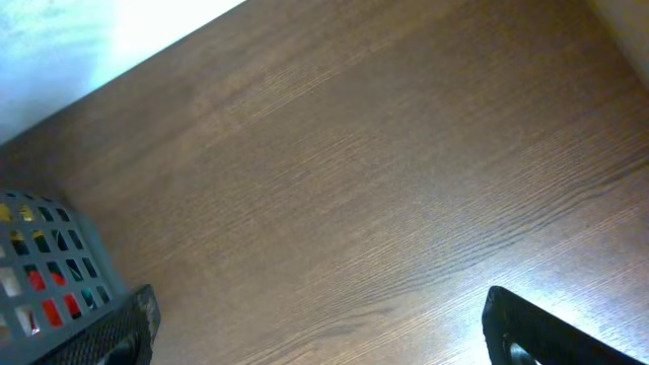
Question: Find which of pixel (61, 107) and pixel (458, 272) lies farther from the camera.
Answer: pixel (61, 107)

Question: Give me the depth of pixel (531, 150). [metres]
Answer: 0.370 meters

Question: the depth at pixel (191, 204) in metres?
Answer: 0.406 meters

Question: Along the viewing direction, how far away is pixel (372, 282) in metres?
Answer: 0.377 meters

